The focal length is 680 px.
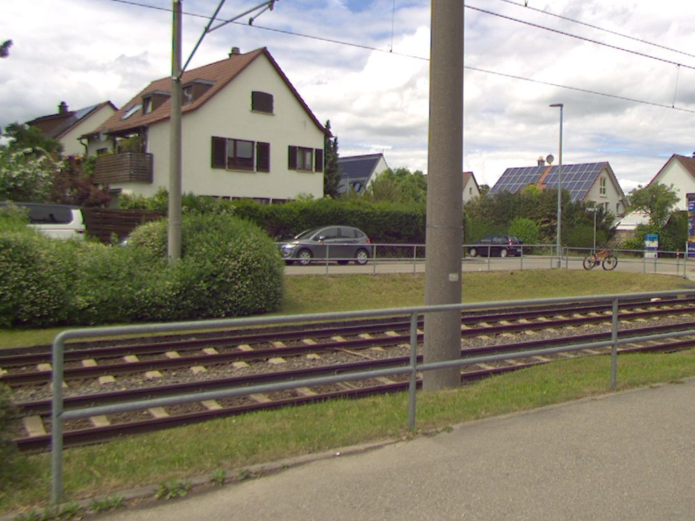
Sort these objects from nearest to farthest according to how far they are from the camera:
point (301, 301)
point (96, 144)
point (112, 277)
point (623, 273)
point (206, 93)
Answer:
point (112, 277) → point (301, 301) → point (623, 273) → point (206, 93) → point (96, 144)

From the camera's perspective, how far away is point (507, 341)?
12.8m

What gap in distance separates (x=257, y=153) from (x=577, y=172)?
48510 millimetres

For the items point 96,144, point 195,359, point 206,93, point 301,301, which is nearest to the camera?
point 195,359

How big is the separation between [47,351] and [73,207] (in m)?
10.5

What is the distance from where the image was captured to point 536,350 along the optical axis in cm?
1213

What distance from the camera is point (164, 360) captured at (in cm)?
1081

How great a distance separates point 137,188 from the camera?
1203 inches

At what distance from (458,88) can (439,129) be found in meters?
0.45

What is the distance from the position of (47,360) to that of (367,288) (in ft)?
33.2

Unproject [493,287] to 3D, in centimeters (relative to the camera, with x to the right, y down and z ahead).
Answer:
(479, 86, 2185)

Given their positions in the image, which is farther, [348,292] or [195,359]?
[348,292]

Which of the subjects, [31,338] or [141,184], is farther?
[141,184]

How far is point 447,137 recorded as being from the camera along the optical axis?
6783 millimetres

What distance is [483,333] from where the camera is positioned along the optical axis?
1388 centimetres

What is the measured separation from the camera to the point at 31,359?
1133 centimetres

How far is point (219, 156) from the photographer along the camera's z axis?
32914 millimetres

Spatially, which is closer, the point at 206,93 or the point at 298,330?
the point at 298,330

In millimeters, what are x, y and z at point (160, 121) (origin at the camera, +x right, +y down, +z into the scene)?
(-8267, -6007, 31089)

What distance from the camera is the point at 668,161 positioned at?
55.0 metres

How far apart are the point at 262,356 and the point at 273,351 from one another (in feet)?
0.74

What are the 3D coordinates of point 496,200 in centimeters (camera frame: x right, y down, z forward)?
(1054, -402, 4675)

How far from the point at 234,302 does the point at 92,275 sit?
3.07m
